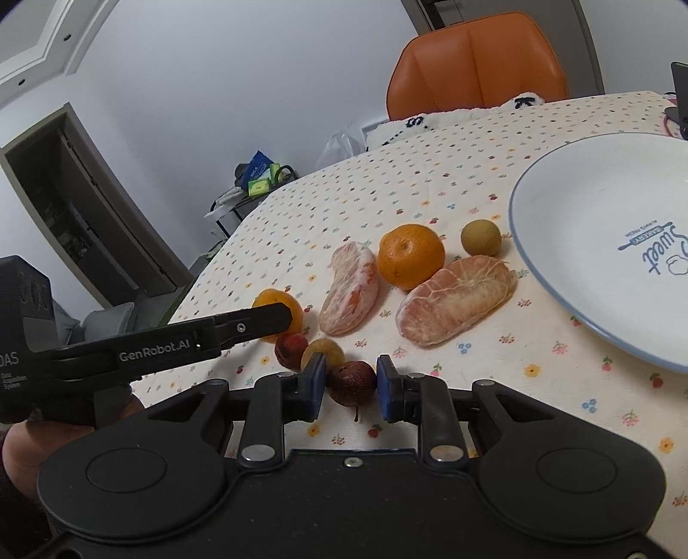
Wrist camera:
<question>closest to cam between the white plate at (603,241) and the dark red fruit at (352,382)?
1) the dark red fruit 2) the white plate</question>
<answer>1)</answer>
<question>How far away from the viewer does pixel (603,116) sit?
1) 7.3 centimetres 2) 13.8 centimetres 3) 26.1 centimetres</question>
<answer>3)</answer>
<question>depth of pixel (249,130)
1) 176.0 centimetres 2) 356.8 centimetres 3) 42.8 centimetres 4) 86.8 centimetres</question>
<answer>1)</answer>
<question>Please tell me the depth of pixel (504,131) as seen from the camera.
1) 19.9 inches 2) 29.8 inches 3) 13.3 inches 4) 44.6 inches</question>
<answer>3)</answer>
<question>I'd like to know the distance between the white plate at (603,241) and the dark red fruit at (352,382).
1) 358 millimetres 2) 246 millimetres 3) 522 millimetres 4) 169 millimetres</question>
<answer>4)</answer>
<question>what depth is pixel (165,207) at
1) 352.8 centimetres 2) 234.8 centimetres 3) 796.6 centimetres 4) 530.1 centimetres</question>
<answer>2)</answer>
